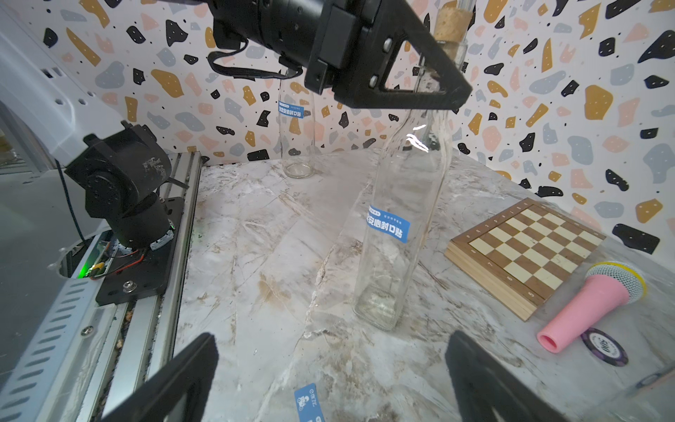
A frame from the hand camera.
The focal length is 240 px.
Looking through the camera, the spot at x=565, y=250 is about thirty-five centimetres away.
From the lens, the spot at x=275, y=43 is about eighteen centimetres away.
Of the two, the spot at x=490, y=380 and the spot at x=451, y=225, the farther is the spot at x=451, y=225.
The camera's distance to the spot at x=69, y=79 comes out to twenty-four centimetres.
Taking depth into account, the spot at x=490, y=380 and the spot at x=69, y=79 are forty centimetres apart.
Comparing the spot at x=605, y=250 with the spot at x=578, y=72, the object at greater depth is the spot at x=578, y=72.
As the crow flies, the spot at x=275, y=43 to the spot at x=605, y=250 is fifty-eight centimetres.
